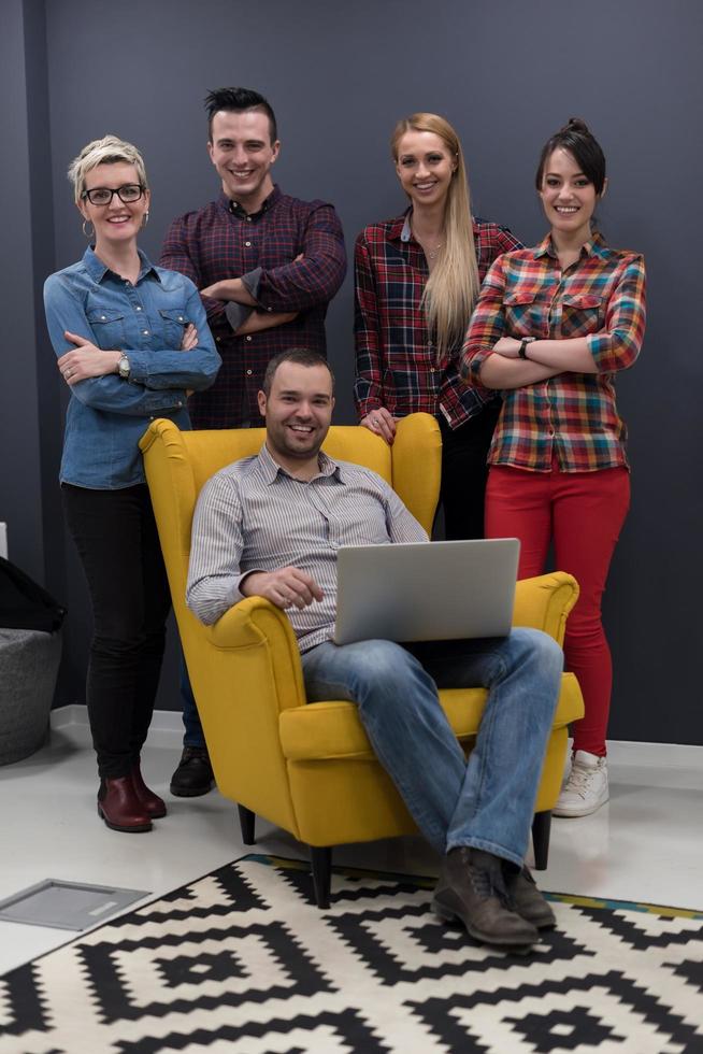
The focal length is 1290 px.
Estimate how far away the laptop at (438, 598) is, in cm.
260.9
